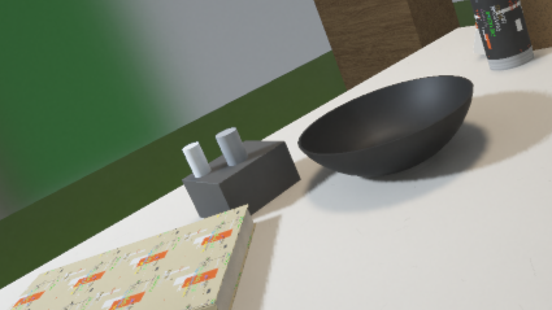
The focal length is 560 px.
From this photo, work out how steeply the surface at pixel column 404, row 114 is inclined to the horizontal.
around 43 degrees
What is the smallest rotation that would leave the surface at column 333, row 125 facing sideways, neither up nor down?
around 31 degrees
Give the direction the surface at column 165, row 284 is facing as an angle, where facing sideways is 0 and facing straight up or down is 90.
around 90 degrees
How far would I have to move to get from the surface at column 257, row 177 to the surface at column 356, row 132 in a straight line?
around 124 mm
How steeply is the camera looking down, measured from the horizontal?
around 17 degrees
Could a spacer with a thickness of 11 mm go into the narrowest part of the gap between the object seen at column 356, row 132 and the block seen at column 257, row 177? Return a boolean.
true
